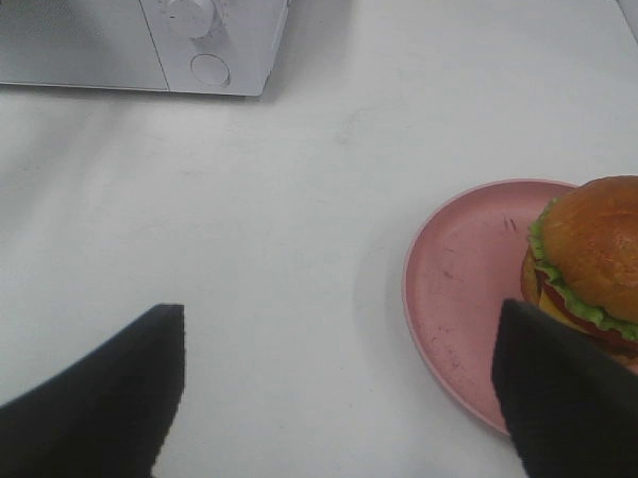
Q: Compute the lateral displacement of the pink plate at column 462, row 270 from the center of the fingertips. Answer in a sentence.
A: In the left-right direction, the pink plate at column 462, row 270 is displaced from the claw by 97 mm right.
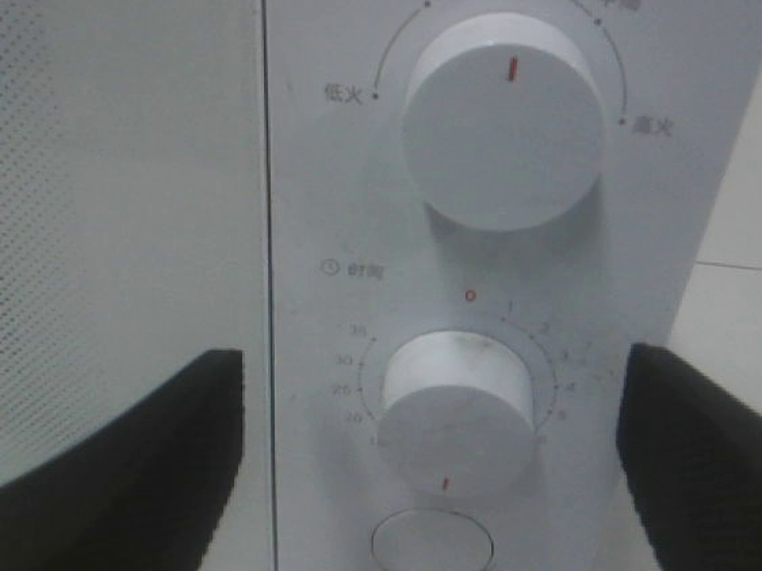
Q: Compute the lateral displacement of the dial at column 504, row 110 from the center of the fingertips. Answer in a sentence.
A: In the left-right direction, the dial at column 504, row 110 is displaced from the claw by 12 mm right.
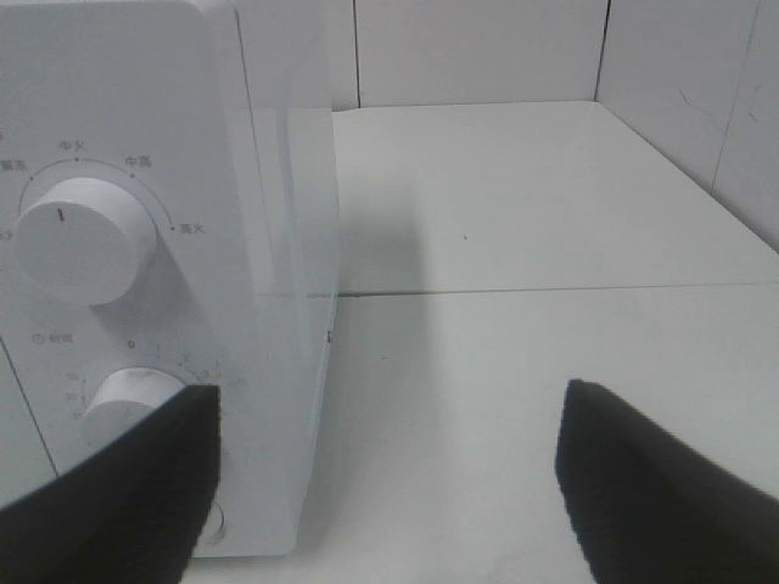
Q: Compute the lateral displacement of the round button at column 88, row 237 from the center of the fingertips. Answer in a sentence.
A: In the left-right direction, the round button at column 88, row 237 is displaced from the claw by 88 mm left.
